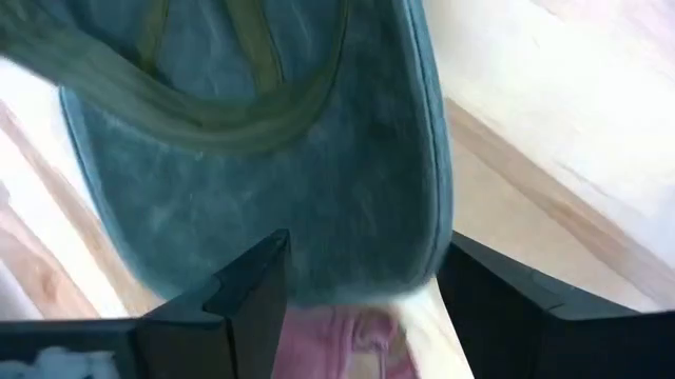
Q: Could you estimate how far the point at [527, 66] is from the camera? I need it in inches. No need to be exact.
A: around 5 in
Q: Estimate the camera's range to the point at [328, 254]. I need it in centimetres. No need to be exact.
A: around 15 cm
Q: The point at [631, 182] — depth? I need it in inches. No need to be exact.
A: around 5 in
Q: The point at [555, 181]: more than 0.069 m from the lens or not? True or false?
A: true
